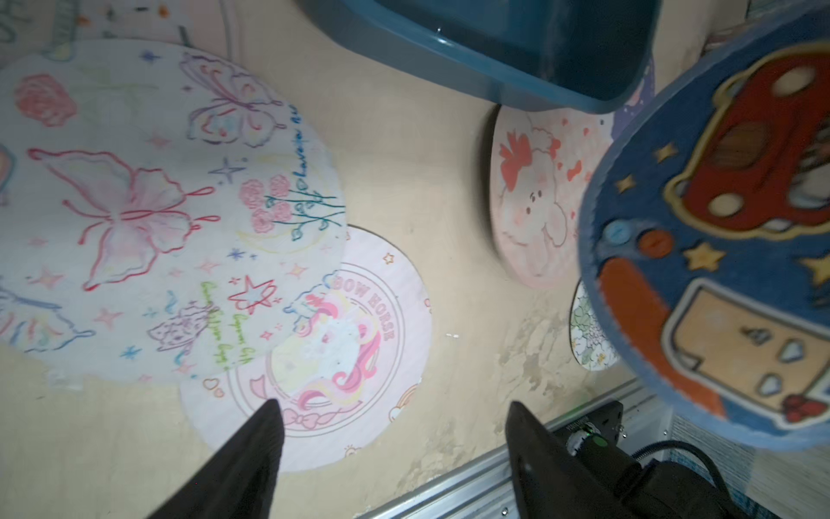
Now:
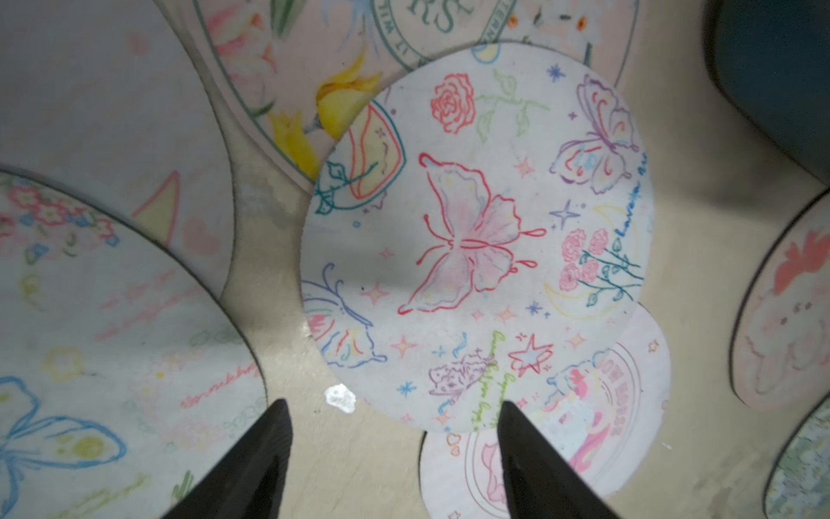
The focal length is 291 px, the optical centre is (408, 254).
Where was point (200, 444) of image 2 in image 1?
out of view
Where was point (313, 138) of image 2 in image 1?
out of view
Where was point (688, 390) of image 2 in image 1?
[447, 286]
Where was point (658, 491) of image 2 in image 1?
[462, 373]
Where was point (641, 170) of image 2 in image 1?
[295, 119]
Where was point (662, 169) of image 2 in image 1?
[315, 113]
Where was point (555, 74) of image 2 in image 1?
[149, 58]
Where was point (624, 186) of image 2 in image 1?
[282, 136]
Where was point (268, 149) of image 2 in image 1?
out of view
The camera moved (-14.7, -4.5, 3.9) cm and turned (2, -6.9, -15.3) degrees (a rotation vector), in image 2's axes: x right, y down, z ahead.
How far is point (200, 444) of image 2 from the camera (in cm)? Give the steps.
Same point in image 1: out of view, so can't triangulate
Estimated depth ≈ 12.4 cm
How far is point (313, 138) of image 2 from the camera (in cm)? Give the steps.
Same point in image 1: out of view, so can't triangulate
Estimated depth ≈ 10.6 cm
